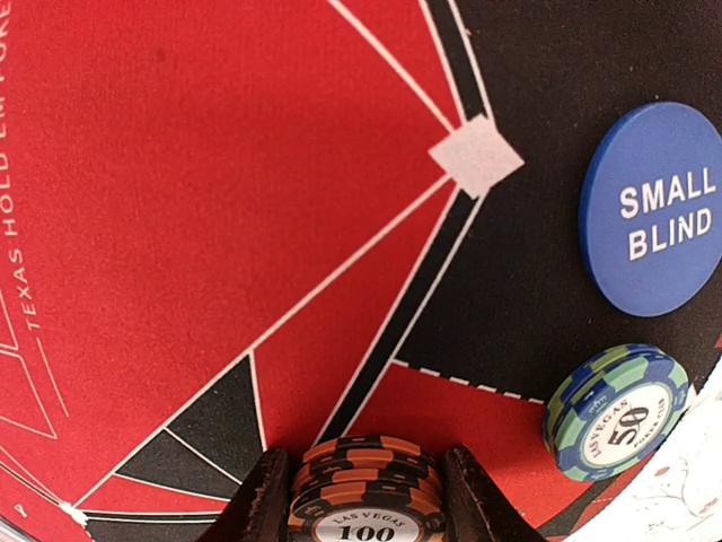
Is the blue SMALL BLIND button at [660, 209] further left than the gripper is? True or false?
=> false
